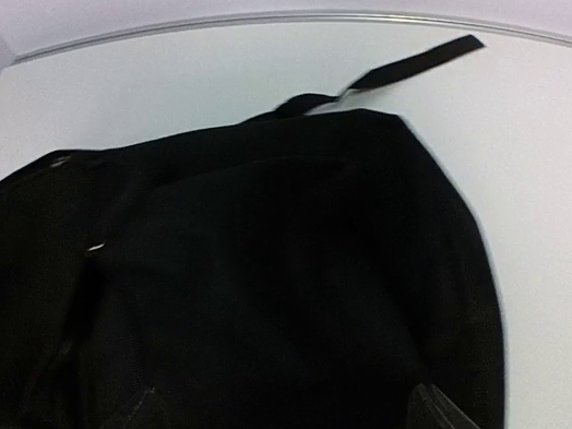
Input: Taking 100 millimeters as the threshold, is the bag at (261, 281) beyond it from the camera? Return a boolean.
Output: True
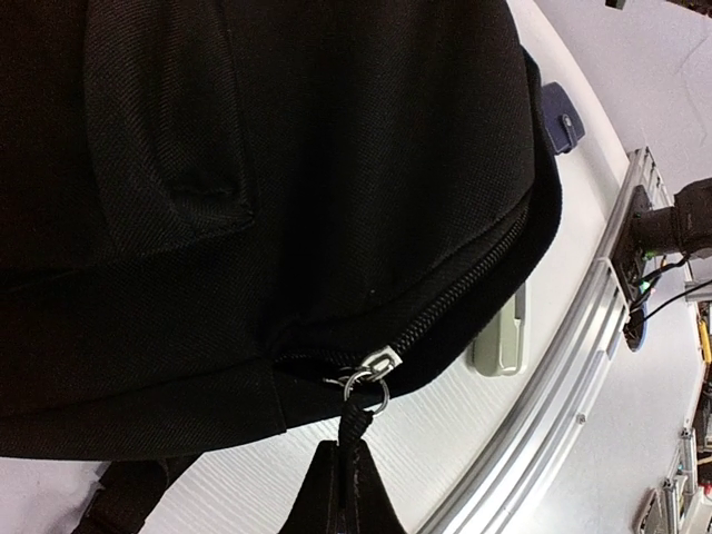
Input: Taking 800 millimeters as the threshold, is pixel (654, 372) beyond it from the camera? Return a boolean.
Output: False
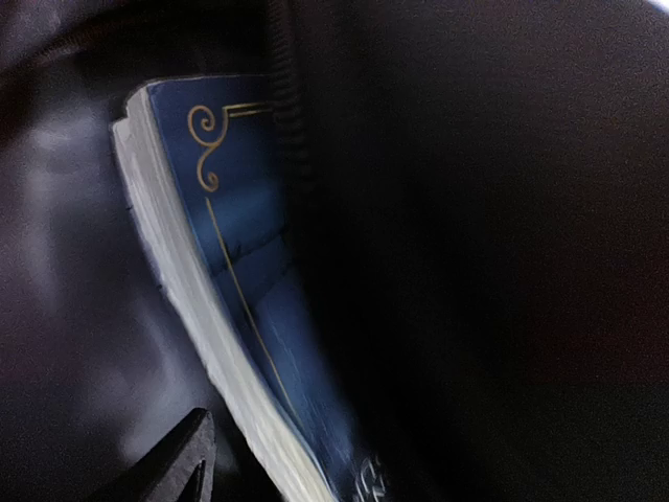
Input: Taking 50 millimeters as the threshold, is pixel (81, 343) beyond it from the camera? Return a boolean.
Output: True
